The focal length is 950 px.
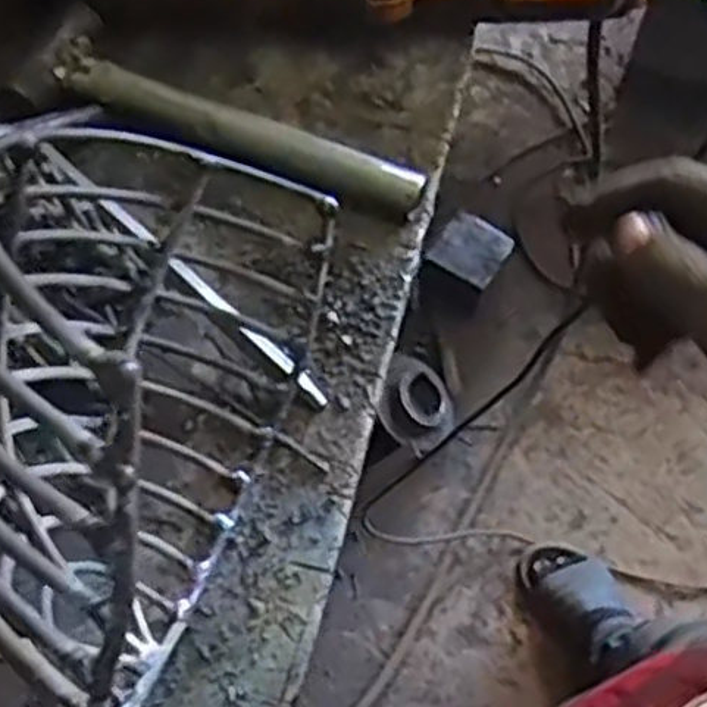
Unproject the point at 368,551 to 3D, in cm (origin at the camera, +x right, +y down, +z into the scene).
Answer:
(1.9, 26.8, 129.1)

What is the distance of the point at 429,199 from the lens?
508mm

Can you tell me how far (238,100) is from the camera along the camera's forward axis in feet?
1.766

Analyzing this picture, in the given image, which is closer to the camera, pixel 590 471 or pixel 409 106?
pixel 409 106

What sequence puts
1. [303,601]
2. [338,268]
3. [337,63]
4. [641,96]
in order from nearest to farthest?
[303,601] → [338,268] → [337,63] → [641,96]

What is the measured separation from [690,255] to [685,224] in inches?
1.10

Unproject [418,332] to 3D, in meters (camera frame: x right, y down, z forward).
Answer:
(0.095, -0.031, 1.400)

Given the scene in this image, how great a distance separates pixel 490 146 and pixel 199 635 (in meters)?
1.264

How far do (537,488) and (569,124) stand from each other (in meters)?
0.633

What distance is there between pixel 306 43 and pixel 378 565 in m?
0.875

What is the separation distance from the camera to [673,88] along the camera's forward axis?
1457 mm

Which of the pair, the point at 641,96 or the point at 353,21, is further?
the point at 641,96

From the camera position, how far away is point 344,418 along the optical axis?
1.497 ft

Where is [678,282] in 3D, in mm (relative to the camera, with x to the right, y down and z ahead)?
(121, -27, 357)

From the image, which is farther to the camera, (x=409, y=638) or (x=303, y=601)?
(x=409, y=638)

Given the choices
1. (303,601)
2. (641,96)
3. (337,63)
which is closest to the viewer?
(303,601)

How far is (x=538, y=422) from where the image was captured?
4.566 feet

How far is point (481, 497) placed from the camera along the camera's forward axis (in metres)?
1.356

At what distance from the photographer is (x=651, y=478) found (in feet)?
4.468

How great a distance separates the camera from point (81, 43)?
530 millimetres

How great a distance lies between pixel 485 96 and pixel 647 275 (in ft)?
4.229

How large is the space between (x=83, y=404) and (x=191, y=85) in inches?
9.24

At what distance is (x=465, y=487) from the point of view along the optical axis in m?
1.358
